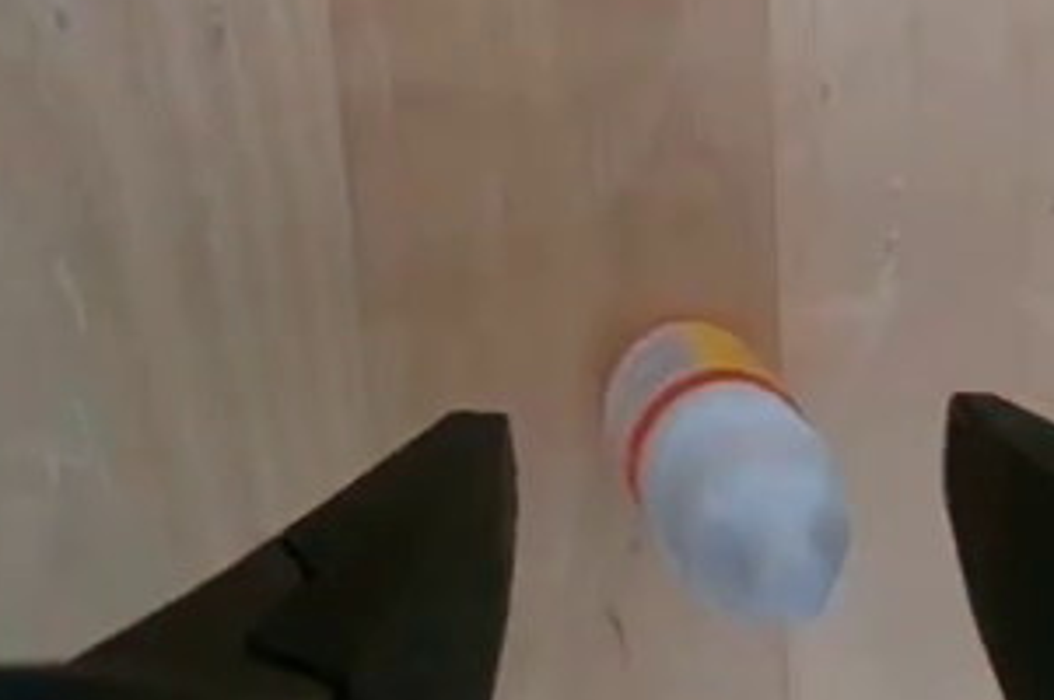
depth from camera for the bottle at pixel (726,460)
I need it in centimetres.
Around 10.4 centimetres
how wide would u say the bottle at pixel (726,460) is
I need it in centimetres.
Around 1.8 centimetres
